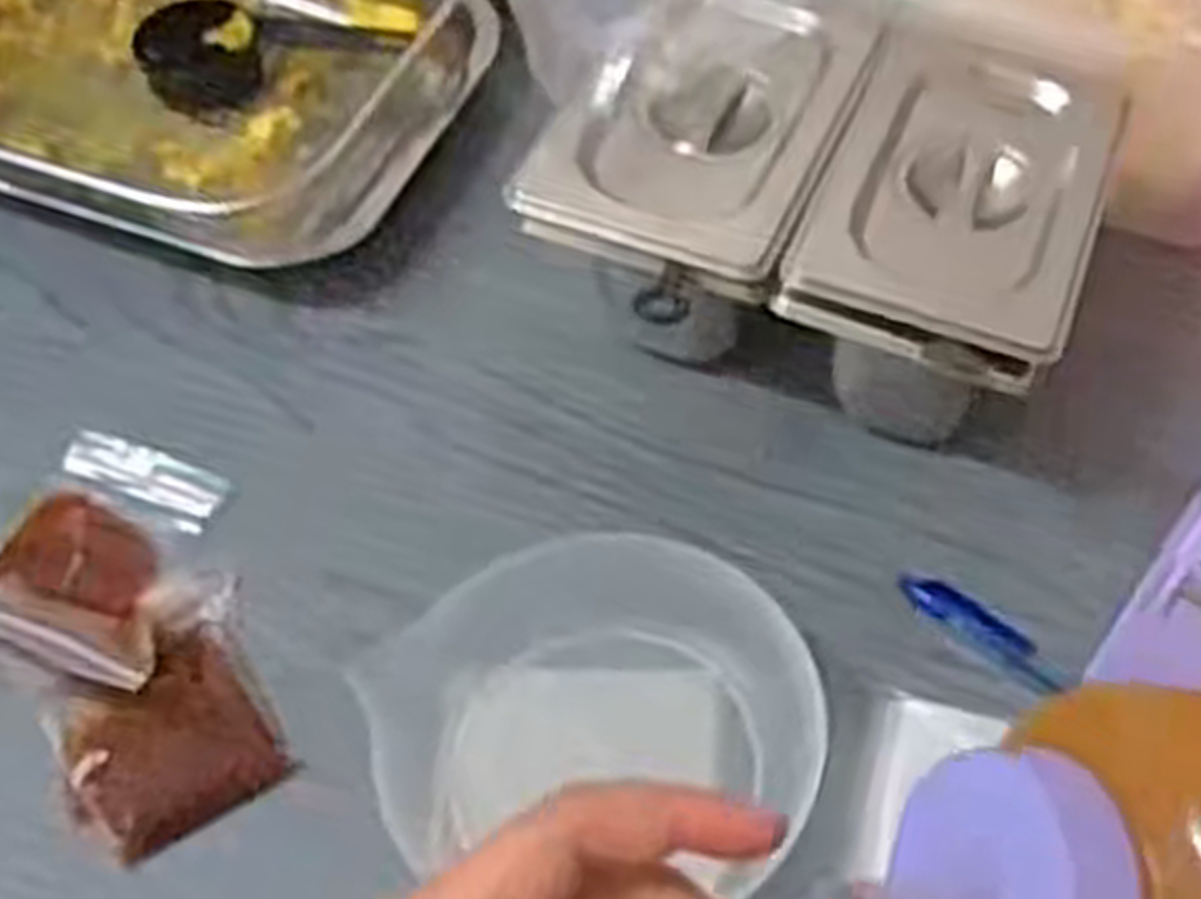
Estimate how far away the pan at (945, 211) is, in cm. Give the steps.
Endpoints: (1007, 52), (877, 435)
Real size ≈ 17.4 cm
Size in pixels = √((1007 − 877)² + (435 − 52)²) = 404 px
Focal length ≈ 1670 px
Distance = focal length × real size ÷ size in pixels = 1670 × 17.4 ÷ 404 = 71.9 cm
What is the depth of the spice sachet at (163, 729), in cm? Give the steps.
Endpoints: (61, 794), (259, 683)
Real size ≈ 8.6 cm
Size in pixels = √((259 − 61)² + (794 − 683)²) = 227 px
Distance = focal length × real size ÷ size in pixels = 1670 × 8.6 ÷ 227 = 63.3 cm
